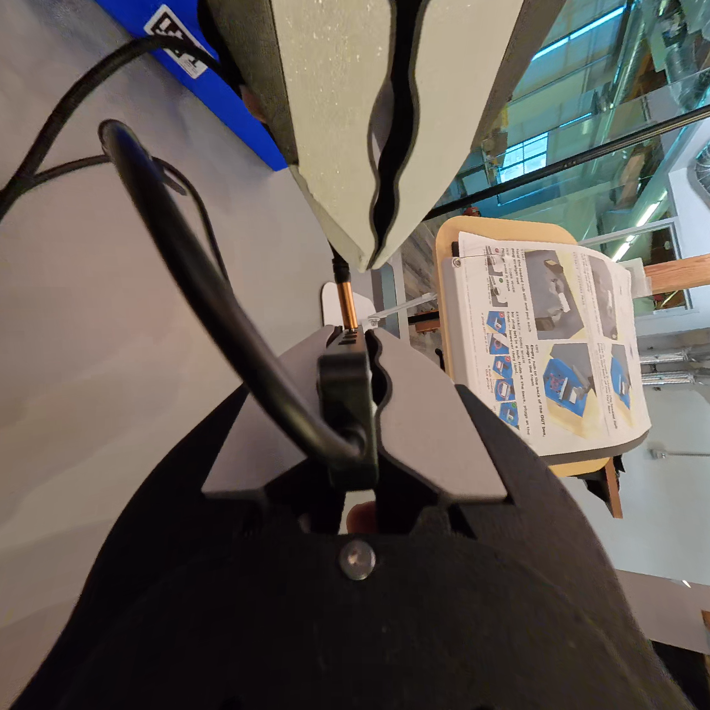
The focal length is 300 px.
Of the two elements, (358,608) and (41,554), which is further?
(41,554)

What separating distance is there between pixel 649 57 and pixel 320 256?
6.343 meters

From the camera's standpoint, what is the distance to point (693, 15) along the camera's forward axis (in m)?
2.821

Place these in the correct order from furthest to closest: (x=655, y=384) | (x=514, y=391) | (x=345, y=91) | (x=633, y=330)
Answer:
(x=655, y=384), (x=633, y=330), (x=514, y=391), (x=345, y=91)

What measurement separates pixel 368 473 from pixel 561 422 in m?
0.419

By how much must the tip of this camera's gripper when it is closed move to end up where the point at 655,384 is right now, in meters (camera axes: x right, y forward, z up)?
(3.387, 3.211, -0.341)

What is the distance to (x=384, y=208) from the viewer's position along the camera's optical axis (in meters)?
0.112

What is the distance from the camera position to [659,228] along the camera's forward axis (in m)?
3.151

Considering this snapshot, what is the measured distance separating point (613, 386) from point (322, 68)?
0.517 metres

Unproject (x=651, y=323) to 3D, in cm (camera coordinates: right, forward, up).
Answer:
(307.1, 309.0, 32.4)

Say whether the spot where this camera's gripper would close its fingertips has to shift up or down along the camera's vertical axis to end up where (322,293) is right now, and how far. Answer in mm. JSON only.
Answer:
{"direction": "up", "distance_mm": 75}

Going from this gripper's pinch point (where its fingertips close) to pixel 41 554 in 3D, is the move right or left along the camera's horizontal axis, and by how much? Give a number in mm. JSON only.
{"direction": "left", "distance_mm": 166}

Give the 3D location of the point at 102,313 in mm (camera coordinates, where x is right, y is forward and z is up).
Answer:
(-165, 195, 27)

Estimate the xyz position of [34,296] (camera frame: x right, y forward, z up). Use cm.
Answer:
(-18.1, 16.8, 3.3)

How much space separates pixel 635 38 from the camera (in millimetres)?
3891

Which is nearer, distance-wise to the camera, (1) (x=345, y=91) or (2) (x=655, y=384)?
(1) (x=345, y=91)

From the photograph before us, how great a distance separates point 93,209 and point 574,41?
7.267 m

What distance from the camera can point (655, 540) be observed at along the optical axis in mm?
3401

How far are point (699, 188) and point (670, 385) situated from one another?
6.782ft

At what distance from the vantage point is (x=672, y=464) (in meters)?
3.376

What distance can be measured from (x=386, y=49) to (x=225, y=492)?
10.8 centimetres

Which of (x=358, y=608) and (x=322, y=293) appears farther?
(x=322, y=293)

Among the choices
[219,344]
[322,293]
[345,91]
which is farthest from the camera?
[322,293]

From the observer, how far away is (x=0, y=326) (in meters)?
0.156

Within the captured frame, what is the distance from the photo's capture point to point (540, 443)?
36.7cm

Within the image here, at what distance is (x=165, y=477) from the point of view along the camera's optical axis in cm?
6.5

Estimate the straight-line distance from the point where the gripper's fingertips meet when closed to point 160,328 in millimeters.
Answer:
169
